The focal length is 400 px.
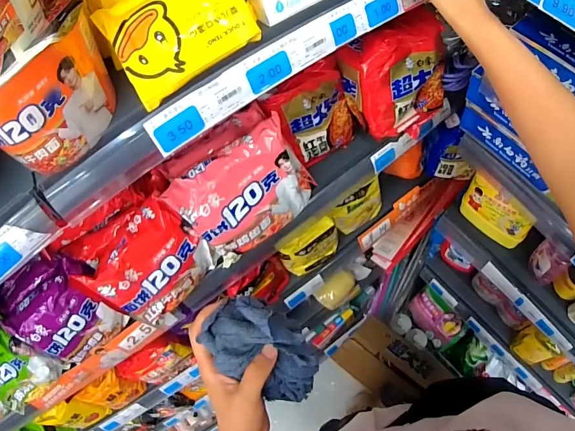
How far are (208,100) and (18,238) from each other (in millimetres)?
215

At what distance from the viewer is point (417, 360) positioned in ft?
3.16

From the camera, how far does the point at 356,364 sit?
3.288 feet

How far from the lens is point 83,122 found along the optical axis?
0.28 metres

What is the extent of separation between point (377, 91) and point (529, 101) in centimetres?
25.3

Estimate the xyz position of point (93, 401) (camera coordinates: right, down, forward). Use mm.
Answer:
(-393, 383, 672)

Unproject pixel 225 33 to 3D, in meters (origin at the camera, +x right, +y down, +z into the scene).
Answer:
(-0.056, -0.153, 0.314)

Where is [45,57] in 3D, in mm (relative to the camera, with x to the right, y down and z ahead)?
(-169, -99, 220)

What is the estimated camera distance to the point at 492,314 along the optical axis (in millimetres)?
905

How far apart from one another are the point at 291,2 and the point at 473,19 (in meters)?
0.16

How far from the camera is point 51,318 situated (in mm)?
433

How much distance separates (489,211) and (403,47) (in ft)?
1.20

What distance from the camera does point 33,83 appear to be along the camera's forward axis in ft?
0.73

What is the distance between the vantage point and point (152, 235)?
449 mm

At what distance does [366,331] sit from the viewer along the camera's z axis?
1.03 metres

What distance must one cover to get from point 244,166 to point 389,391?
31.00 inches

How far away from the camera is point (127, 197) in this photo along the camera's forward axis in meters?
0.46
